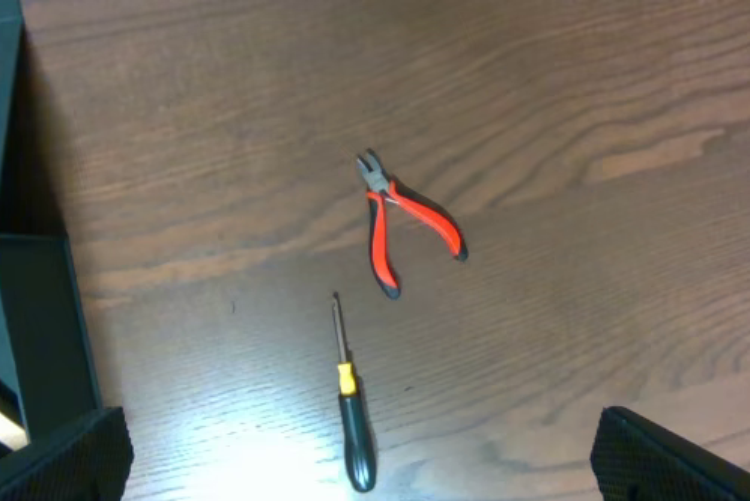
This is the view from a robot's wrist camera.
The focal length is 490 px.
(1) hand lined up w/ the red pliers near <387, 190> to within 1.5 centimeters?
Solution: Nope.
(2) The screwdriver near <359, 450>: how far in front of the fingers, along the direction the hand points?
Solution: 20.7 centimeters.
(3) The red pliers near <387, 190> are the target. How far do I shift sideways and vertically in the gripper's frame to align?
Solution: Right by 2.0 centimeters, down by 2.7 centimeters.
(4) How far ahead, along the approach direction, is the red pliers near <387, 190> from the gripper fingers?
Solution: 28.5 centimeters.
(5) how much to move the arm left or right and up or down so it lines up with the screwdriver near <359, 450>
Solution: Right by 0.0 centimeters, down by 20.7 centimeters.
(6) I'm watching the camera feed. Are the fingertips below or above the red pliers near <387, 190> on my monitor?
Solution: Below.
